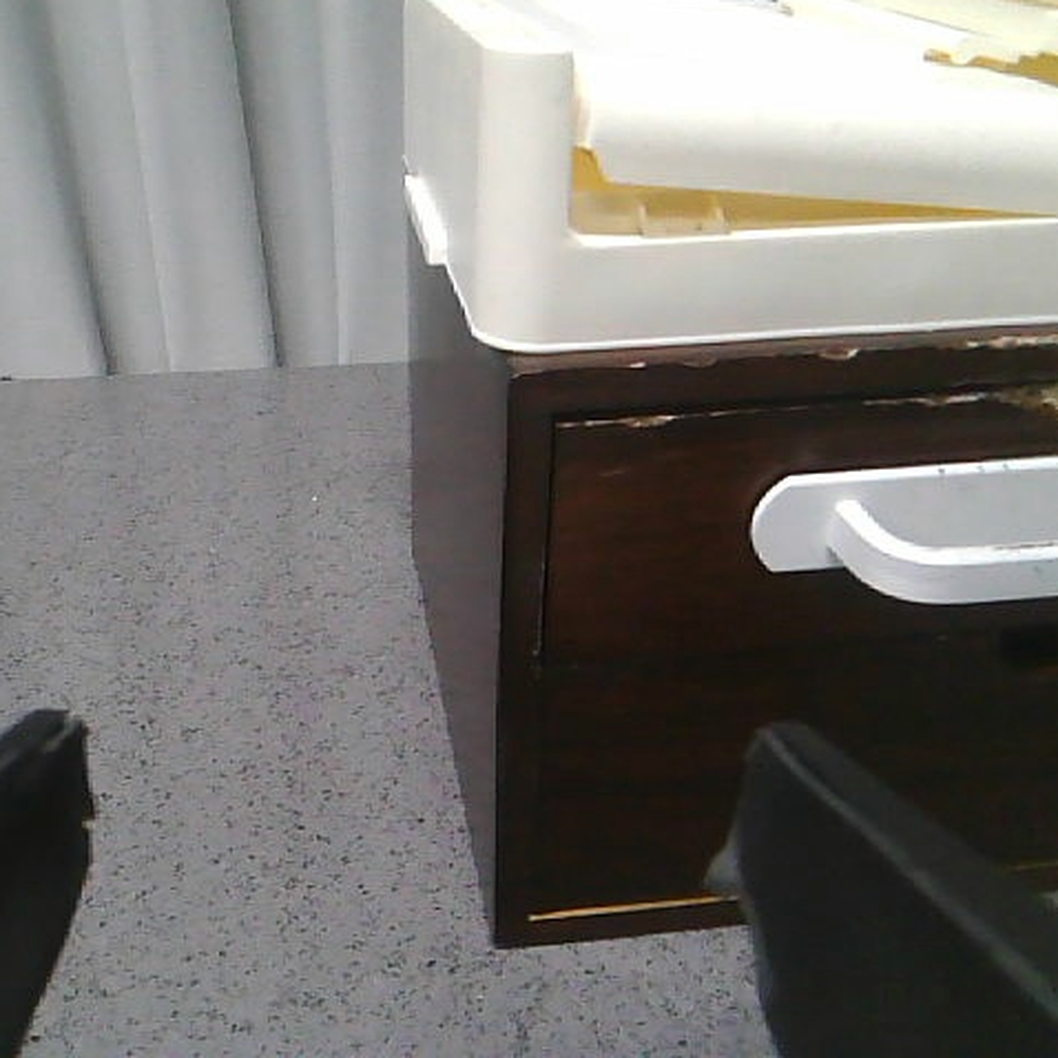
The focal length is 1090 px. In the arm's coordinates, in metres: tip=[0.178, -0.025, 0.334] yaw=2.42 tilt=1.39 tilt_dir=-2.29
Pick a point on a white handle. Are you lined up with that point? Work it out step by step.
White handle: pixel (1025, 527)
Going straight down, the gripper lands: below the picture
Error right in the picture ~ 0.166 m
Error up in the picture ~ 0.166 m
Picture right, in the arm's axes = (cos(yaw), sin(yaw)) = (cos(2.42), sin(2.42)) = (-0.751, 0.661)
Picture up, in the arm's axes = (-sin(yaw), cos(yaw)) = (-0.661, -0.751)
Move = error right * picture right + error up * picture up = 0.166 * (-0.751, 0.661) + 0.166 * (-0.661, -0.751) = (-0.234, -0.015) m
Target = tip + move = (0.178, -0.025) + (-0.234, -0.015) = (-0.056, -0.040) m
Length of the move = sqrt((-0.234)**2 + (-0.015)**2) = 0.234 m
Lined up (within 0.02 m)? 0.234 >= 0.02, so no
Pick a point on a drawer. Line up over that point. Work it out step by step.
Drawer: pixel (656, 572)
Going straight down, the gripper lands: below the picture
Error right in the picture ~ 0.067 m
Error up in the picture ~ 0.164 m
Picture right, in the arm's axes = (cos(yaw), sin(yaw)) = (cos(2.42), sin(2.42)) = (-0.751, 0.661)
Picture up, in the arm's axes = (-sin(yaw), cos(yaw)) = (-0.661, -0.751)
Move = error right * picture right + error up * picture up = 0.067 * (-0.751, 0.661) + 0.164 * (-0.661, -0.751) = (-0.159, -0.079) m
Target = tip + move = (0.178, -0.025) + (-0.159, -0.079) = (0.019, -0.104) m
Length of the move = sqrt((-0.159)**2 + (-0.079)**2) = 0.178 m
Lined up already (within 0.02 m)? 0.178 >= 0.02, so no
